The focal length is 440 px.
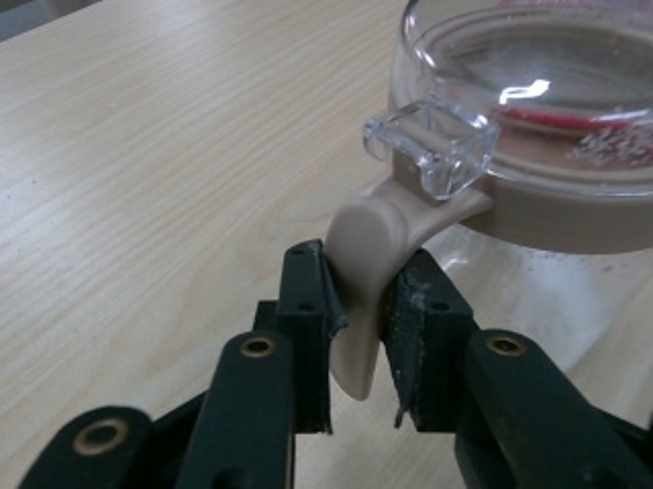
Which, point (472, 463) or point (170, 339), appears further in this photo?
point (170, 339)

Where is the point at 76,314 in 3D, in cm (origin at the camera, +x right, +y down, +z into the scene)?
(-10.4, 2.9, 18.1)

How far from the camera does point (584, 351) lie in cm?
15.6

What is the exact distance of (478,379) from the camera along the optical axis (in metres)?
0.067

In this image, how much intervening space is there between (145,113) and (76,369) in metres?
0.171

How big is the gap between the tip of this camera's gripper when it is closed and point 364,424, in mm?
62

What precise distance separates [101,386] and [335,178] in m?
0.138

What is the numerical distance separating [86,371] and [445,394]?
5.63 inches

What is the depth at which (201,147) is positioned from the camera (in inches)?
9.75

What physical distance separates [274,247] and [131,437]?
0.143m

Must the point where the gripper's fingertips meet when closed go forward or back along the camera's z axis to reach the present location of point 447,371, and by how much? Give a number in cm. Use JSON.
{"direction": "back", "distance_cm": 3.6}

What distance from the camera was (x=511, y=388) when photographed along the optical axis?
0.062 m

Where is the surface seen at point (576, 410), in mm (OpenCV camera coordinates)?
(33, 22, 58)

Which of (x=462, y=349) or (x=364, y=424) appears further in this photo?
(x=364, y=424)

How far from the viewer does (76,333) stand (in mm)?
176

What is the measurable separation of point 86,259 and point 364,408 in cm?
14.1

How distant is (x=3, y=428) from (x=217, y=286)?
0.090 metres

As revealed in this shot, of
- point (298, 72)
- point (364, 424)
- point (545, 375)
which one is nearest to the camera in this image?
point (545, 375)

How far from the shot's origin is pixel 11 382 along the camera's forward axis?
0.164 m

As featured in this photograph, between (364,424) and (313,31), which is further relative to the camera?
(313,31)

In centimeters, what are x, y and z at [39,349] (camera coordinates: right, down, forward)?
(-11.4, 4.2, 17.2)

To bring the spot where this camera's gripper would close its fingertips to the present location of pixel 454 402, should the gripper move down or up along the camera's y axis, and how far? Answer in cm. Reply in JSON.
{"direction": "down", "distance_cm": 2.0}

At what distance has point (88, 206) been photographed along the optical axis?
0.732ft

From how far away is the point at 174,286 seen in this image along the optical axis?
0.188m

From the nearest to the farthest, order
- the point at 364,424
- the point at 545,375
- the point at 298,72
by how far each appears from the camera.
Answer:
the point at 545,375 < the point at 364,424 < the point at 298,72

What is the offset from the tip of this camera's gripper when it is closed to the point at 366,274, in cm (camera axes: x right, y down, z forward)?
(0.0, -0.2, -2.8)

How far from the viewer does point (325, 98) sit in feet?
0.888
